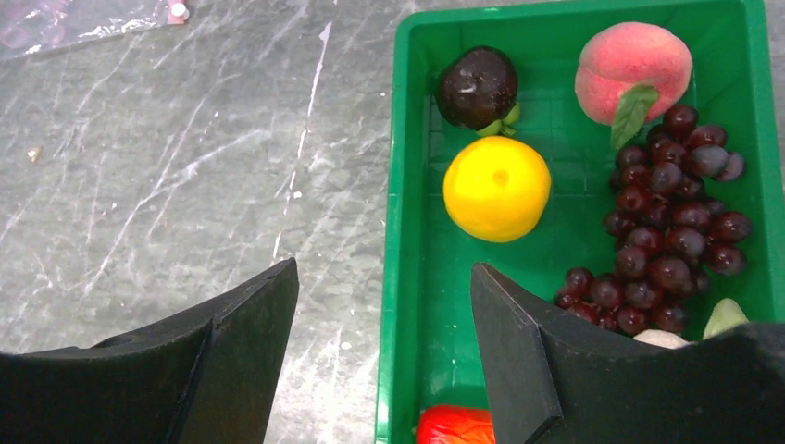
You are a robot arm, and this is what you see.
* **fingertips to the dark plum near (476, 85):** 8 inches
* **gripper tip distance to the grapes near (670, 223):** 9 inches
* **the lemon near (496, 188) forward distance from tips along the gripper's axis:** 4 inches
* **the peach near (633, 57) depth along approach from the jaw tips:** 7 inches
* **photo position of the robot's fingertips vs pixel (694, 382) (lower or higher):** higher
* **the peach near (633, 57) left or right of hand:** right
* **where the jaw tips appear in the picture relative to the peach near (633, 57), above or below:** below
